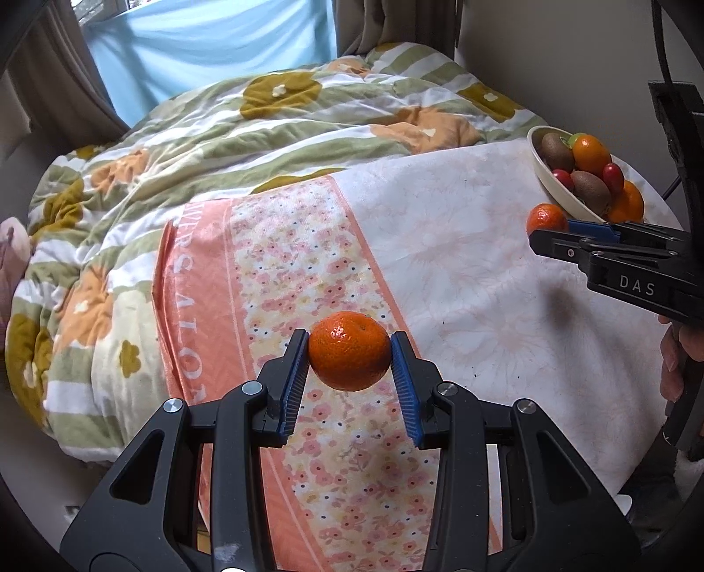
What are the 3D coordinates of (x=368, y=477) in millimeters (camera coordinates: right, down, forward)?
(11, 125, 127)

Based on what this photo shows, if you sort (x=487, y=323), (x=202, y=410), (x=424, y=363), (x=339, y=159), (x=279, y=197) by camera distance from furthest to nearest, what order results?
(x=339, y=159) → (x=279, y=197) → (x=487, y=323) → (x=424, y=363) → (x=202, y=410)

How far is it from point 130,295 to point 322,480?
518 millimetres

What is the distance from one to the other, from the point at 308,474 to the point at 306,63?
1466mm

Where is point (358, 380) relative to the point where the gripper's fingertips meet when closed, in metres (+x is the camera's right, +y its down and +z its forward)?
(0.003, 0.010, -0.028)

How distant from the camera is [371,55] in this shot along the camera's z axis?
88.0 centimetres

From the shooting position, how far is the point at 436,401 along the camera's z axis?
7.2cm

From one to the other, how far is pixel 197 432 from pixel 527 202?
31.2cm

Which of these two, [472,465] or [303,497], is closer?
[472,465]

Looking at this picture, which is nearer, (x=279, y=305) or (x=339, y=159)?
(x=279, y=305)

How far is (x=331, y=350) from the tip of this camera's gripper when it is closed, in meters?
0.031

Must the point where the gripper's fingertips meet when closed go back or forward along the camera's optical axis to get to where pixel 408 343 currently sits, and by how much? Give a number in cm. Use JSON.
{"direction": "back", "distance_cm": 2.8}

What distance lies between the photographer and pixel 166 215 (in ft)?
1.687

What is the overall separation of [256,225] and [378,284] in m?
0.120

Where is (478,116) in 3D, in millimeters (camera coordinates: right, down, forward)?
(361, -434, 619)

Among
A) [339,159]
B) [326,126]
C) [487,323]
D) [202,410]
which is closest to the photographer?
[202,410]

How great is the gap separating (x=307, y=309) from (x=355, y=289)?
0.121 feet

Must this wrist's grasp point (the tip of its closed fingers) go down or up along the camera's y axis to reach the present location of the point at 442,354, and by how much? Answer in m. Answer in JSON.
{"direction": "down", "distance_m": 0.022}

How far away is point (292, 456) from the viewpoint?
13.5 centimetres

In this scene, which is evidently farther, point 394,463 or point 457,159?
point 457,159

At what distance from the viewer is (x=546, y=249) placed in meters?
0.148

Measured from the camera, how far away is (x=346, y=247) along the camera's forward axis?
0.694 feet

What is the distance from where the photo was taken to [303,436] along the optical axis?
0.142 m

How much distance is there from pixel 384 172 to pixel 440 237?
92 mm

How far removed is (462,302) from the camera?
18.4 centimetres

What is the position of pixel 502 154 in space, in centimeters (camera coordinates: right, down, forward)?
(18.9, -14.4, 27.8)

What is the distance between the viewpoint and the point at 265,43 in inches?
35.10
